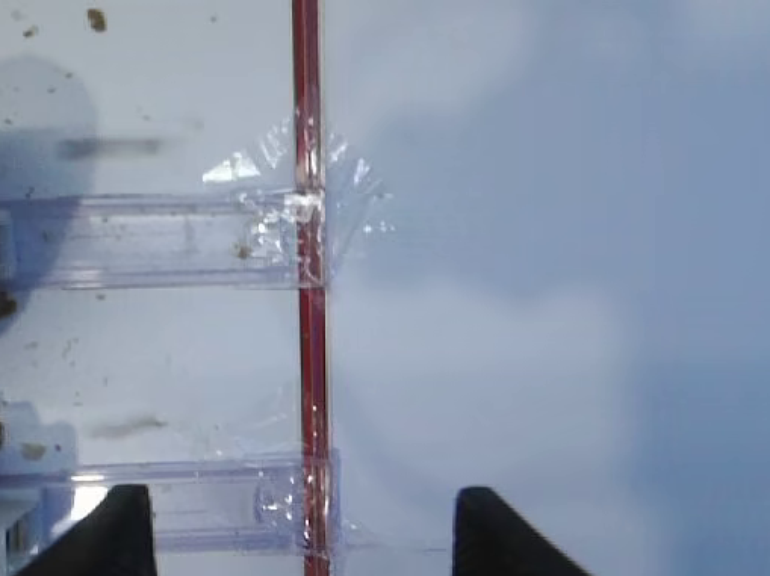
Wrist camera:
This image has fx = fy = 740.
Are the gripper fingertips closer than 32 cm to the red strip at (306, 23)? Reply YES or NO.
YES
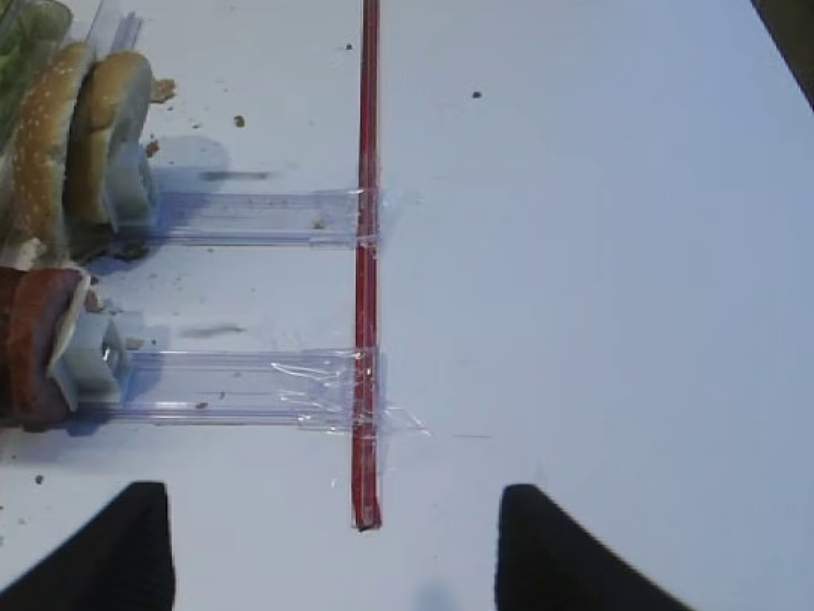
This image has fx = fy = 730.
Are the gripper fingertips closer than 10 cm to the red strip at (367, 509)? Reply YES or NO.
NO
